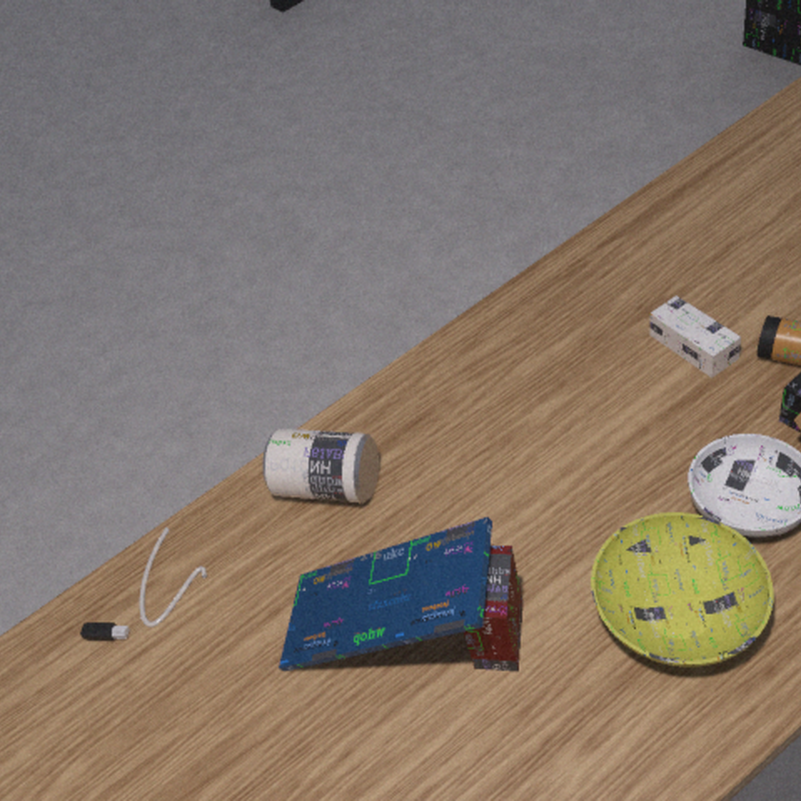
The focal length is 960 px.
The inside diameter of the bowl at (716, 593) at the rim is 5.7 in.
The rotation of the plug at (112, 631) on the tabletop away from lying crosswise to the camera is 6 deg.
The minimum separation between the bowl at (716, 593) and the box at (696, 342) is 8.2 in.
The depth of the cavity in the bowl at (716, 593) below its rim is 1.8 in.
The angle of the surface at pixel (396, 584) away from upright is 61 deg.
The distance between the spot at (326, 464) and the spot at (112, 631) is 11.1 in.
